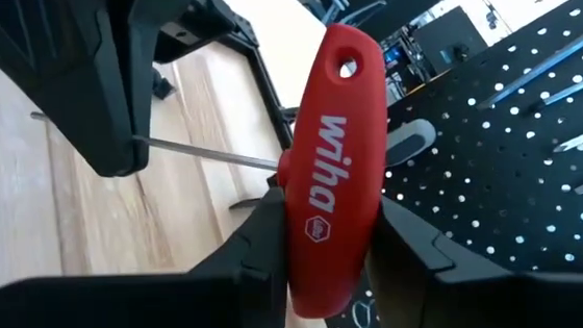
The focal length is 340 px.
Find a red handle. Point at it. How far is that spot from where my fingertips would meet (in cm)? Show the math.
Where the fingertips would meet: at (331, 206), depth ≈ 10.9 cm
Red handle: at (331, 185), depth ≈ 8.3 cm
Ahead = object depth - fingertip depth = 8.3 - 10.9 = -2.6 cm
Right of the fingertips ≈ -0.2 cm
Down from the fingertips ≈ -0.9 cm
Distance = √(ahead² + right² + down²) = √((-2.6)² + (-0.2)² + (-0.9)²) = 2.8 cm
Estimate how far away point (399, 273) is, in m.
0.07
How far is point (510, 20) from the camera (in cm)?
333.0
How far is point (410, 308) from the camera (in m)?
0.07
